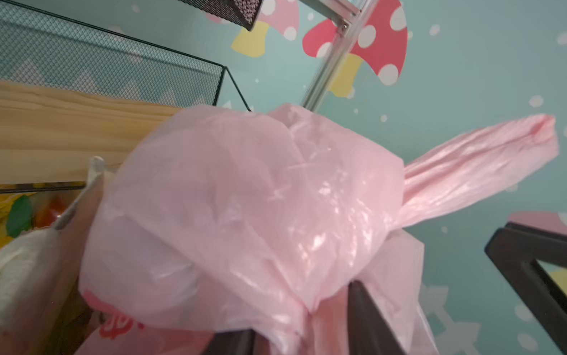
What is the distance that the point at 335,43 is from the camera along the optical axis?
554 millimetres

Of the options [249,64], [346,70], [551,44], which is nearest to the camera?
[551,44]

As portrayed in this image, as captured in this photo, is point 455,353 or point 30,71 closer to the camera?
point 30,71

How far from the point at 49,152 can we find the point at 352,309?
1.014ft

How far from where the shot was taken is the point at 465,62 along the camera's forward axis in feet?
1.239

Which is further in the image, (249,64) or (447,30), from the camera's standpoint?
(249,64)

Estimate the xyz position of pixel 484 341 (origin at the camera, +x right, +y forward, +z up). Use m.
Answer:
(0.323, 0.380, -0.244)

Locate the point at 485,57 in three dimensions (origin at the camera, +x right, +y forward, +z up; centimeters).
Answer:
(33.2, 35.6, 18.3)

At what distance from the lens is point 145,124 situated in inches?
13.50

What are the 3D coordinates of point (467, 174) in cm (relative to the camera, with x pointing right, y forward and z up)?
(8.5, 10.4, 0.2)

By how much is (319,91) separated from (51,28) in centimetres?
49.3

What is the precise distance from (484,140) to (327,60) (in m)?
0.534

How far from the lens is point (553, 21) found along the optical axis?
29.5 centimetres

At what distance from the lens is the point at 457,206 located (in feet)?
0.361

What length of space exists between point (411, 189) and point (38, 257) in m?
0.170

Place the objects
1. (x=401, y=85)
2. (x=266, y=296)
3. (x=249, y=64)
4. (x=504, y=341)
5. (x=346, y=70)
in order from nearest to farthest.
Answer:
(x=266, y=296)
(x=504, y=341)
(x=401, y=85)
(x=249, y=64)
(x=346, y=70)

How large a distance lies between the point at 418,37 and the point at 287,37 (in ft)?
0.873

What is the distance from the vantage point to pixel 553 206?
30.9 cm

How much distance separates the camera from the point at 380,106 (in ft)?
1.639

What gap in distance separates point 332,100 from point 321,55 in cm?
10.5

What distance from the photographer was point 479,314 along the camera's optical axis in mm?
384

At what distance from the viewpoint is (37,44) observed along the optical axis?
34.8 centimetres

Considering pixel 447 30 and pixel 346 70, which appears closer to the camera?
pixel 447 30
